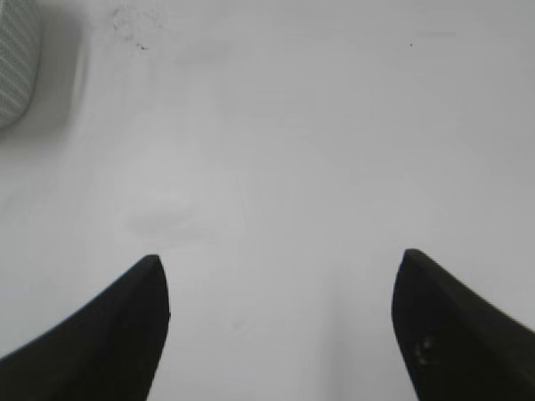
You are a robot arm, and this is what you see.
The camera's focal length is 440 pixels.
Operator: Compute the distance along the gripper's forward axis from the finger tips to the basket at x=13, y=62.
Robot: About 25.6 centimetres.
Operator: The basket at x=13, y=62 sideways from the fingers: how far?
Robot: Left: 20.1 centimetres.
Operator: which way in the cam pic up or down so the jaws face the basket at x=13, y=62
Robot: Up.
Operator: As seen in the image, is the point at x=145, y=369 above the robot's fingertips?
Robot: No.
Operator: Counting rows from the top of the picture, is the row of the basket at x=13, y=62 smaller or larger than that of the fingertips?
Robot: Smaller.
